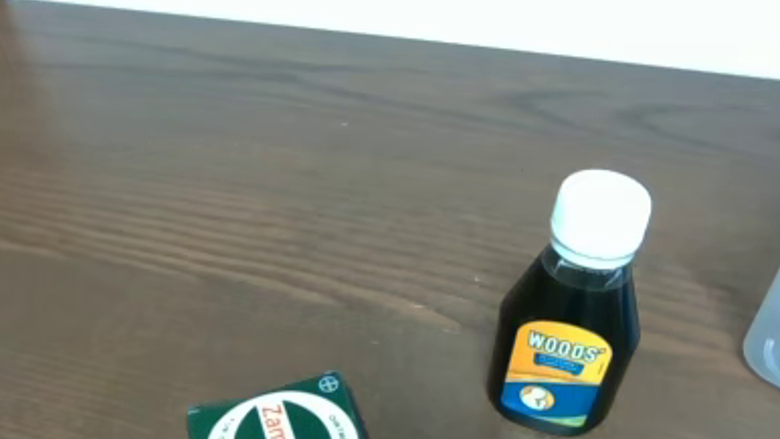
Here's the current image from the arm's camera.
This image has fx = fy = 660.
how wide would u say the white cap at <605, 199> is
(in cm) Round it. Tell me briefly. Best guess: 3cm.
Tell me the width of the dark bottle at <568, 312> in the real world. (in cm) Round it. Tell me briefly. It's about 5cm across.
